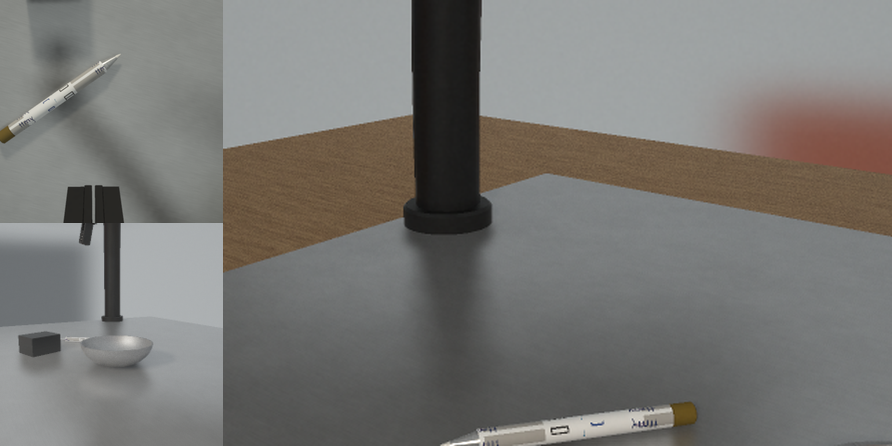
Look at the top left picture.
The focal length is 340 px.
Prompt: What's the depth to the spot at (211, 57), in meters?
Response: ~0.362 meters

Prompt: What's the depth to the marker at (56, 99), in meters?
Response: ~0.332 meters

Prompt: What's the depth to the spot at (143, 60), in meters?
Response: ~0.352 meters

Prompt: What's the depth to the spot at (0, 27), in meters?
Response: ~0.325 meters

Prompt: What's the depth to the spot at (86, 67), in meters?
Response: ~0.344 meters

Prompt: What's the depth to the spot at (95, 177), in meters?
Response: ~0.365 meters

